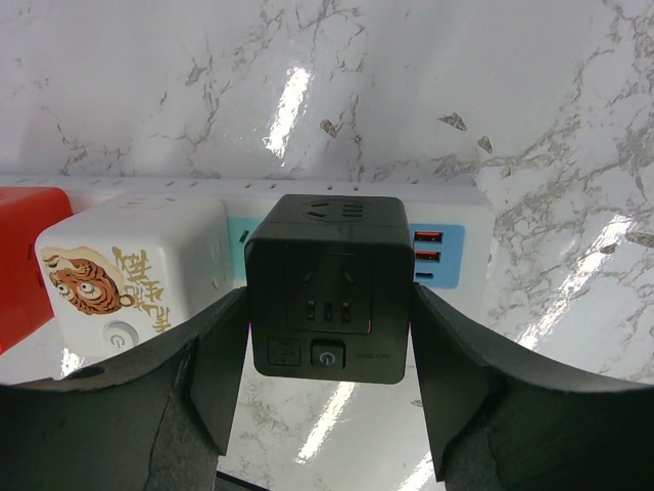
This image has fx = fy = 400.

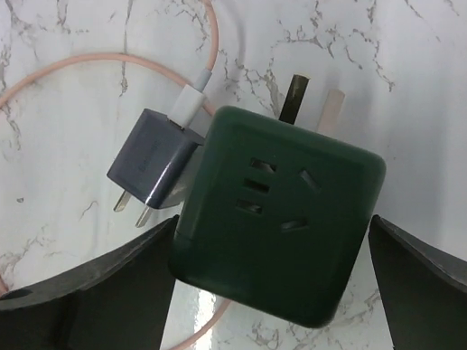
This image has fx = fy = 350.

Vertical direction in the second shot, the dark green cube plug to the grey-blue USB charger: up.
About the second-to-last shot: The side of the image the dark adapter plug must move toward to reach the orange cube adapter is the left.
